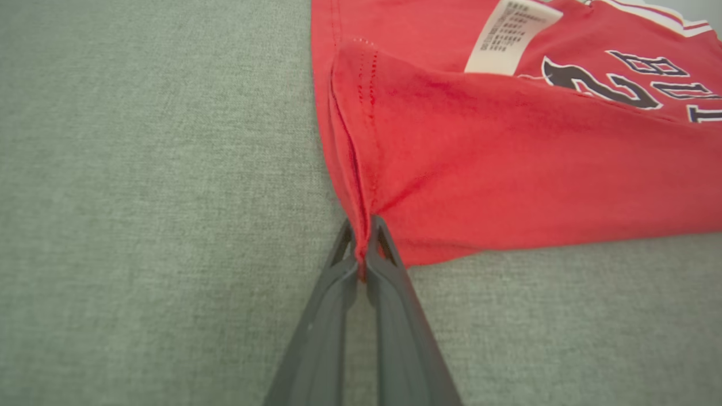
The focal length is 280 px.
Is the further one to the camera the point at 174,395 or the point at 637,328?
the point at 637,328

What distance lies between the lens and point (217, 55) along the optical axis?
0.139 meters

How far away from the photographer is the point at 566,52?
17.3 centimetres

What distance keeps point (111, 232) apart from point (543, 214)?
0.166 meters

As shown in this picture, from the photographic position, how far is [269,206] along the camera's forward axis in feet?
0.341

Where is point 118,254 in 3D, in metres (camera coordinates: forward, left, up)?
(0.092, 0.083, -0.018)

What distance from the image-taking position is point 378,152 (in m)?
0.115

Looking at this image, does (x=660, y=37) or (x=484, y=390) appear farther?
(x=660, y=37)

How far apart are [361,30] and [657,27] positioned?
25.4 cm

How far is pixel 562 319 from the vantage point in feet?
0.323

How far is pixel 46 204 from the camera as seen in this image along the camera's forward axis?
0.318 ft

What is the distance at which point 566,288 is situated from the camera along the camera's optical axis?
0.338 ft

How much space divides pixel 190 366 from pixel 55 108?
0.433 ft

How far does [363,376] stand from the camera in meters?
0.086

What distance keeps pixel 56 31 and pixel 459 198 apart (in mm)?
238

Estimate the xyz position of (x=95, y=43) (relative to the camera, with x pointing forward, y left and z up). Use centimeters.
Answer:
(13.8, 14.3, 8.6)

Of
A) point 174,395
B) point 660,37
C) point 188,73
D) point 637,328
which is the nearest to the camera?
point 174,395

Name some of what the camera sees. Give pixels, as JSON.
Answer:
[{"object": "white label", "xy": [512, 33]}]
